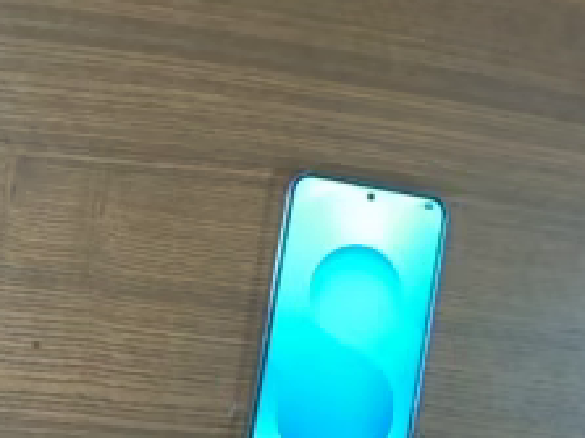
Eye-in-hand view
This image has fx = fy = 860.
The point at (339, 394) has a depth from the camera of 36.1 centimetres.
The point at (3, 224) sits 32.8 centimetres from the camera.
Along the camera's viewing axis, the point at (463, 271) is 38.7 centimetres out.
